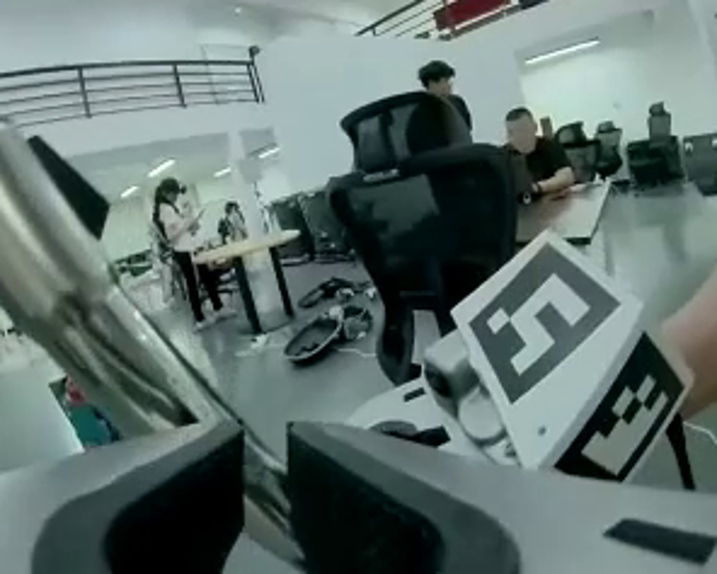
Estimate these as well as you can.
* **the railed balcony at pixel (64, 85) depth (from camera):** 3.4 m.
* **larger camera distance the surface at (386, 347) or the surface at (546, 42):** The surface at (546, 42).
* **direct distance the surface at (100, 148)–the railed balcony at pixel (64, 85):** 1.1 m.
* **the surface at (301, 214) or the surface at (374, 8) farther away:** The surface at (374, 8).
